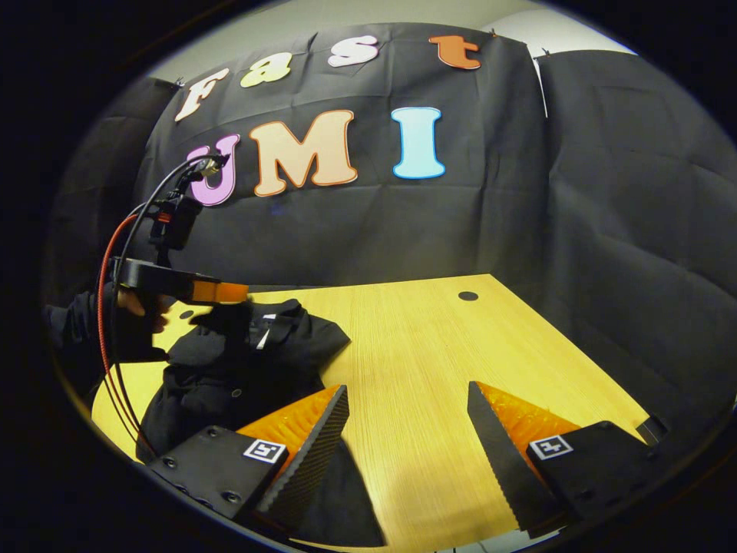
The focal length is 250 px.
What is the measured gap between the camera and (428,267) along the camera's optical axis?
0.819m

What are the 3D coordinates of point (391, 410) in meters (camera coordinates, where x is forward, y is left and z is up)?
(0.301, -0.026, -0.207)

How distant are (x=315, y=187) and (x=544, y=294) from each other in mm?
958

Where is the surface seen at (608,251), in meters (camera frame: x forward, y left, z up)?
(0.482, -0.683, 0.111)

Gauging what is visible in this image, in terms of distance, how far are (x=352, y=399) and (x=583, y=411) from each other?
35.4 centimetres

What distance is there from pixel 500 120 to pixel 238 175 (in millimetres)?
929

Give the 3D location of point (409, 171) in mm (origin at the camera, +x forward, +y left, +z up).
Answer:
(725, -117, 376)

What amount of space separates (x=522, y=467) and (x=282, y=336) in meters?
0.504

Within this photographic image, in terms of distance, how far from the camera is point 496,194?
27.87 inches

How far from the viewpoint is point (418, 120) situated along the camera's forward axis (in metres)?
0.656

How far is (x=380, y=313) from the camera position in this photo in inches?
22.89

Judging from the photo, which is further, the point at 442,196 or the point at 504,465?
the point at 442,196

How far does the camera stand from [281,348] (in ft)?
1.458

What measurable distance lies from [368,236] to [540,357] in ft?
2.085

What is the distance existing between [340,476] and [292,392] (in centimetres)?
17.5

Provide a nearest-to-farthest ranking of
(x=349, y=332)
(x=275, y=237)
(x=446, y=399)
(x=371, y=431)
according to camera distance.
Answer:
1. (x=371, y=431)
2. (x=446, y=399)
3. (x=349, y=332)
4. (x=275, y=237)

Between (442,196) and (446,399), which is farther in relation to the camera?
(442,196)

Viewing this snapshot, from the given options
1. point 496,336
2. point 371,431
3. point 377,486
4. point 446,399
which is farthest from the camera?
point 496,336

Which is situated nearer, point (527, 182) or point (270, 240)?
point (527, 182)

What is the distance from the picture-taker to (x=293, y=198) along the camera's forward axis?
80.0 centimetres

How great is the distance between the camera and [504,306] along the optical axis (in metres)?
0.551

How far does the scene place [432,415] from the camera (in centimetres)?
28.1

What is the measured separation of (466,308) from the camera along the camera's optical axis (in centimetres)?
56.3
